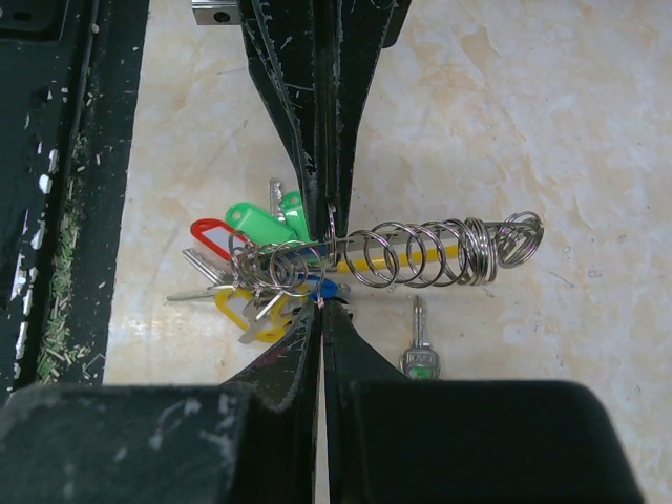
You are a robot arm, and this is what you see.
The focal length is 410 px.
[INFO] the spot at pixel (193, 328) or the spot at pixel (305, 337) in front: the spot at pixel (305, 337)
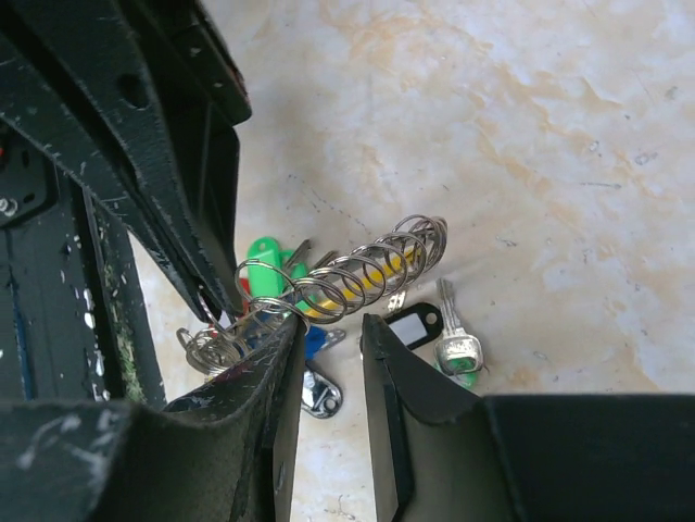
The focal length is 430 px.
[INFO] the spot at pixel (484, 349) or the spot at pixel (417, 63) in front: the spot at pixel (484, 349)
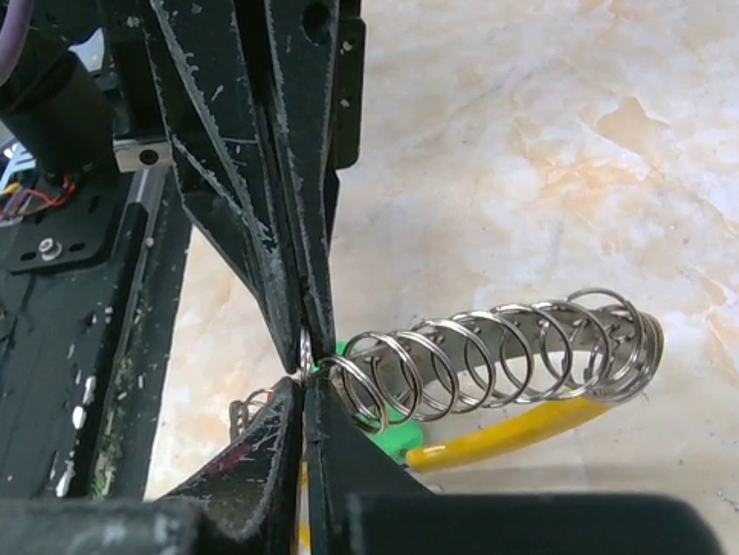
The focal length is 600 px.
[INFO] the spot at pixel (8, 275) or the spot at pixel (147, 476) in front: the spot at pixel (147, 476)
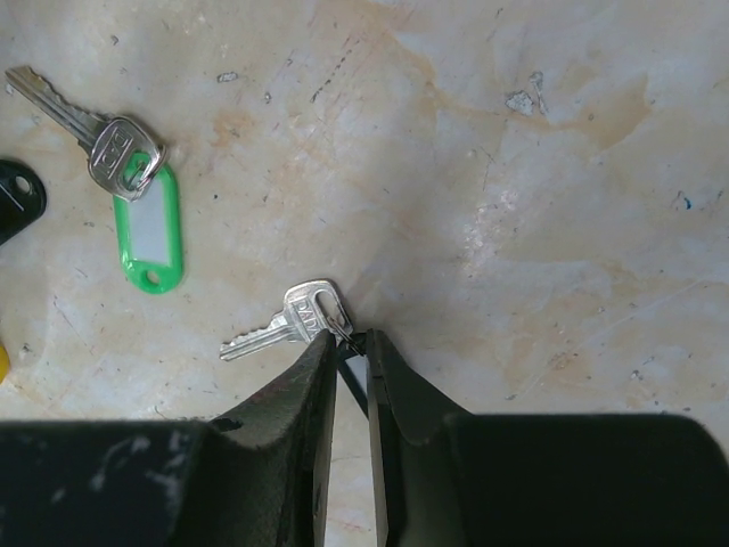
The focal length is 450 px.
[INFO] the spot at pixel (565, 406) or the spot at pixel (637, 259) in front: the spot at pixel (637, 259)
